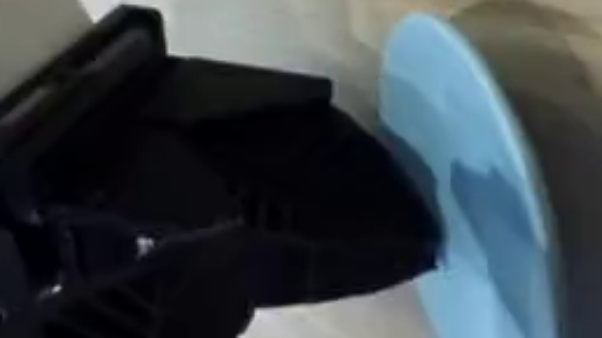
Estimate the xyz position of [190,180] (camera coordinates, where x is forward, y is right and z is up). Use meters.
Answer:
(0.242, -0.029, -0.003)

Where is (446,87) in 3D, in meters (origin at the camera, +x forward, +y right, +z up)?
(0.213, 0.037, 0.021)

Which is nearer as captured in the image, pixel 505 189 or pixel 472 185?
pixel 505 189

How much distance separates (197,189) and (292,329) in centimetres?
16.3

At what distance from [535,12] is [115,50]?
0.13m

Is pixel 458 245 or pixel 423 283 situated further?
pixel 423 283

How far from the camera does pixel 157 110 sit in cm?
26.9

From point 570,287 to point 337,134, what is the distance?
8.9cm

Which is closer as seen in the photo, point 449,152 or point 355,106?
point 449,152

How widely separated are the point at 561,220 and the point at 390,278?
0.177 ft

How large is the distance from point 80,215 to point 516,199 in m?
0.12

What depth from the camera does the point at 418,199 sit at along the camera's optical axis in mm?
258

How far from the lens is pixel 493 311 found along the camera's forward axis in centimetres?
22.0

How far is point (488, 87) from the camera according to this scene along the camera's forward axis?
182 mm

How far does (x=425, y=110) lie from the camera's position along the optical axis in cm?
23.6

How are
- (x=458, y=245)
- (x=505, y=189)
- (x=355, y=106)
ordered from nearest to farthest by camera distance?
(x=505, y=189)
(x=458, y=245)
(x=355, y=106)

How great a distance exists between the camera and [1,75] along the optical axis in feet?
0.83

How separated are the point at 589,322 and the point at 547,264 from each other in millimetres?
58

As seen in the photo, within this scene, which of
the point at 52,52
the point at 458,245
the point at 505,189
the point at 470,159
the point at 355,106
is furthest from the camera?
the point at 355,106

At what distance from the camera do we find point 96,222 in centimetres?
23.4

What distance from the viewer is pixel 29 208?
0.23 m

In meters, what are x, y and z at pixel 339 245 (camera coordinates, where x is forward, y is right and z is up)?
(0.237, 0.011, -0.021)

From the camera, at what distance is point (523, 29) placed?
8.56 inches
